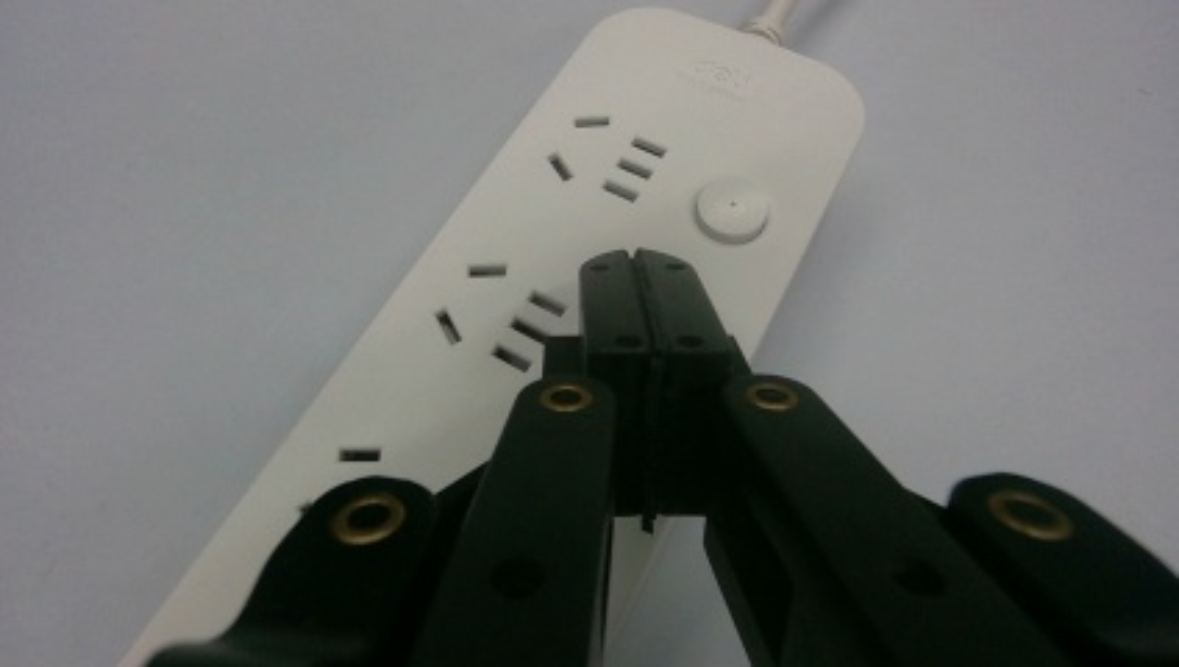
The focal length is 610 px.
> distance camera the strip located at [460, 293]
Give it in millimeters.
118 mm.
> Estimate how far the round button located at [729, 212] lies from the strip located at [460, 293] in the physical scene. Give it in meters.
approx 0.056 m
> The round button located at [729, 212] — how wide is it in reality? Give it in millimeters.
Probably around 14 mm.
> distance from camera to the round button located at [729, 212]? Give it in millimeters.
Approximately 120 mm.
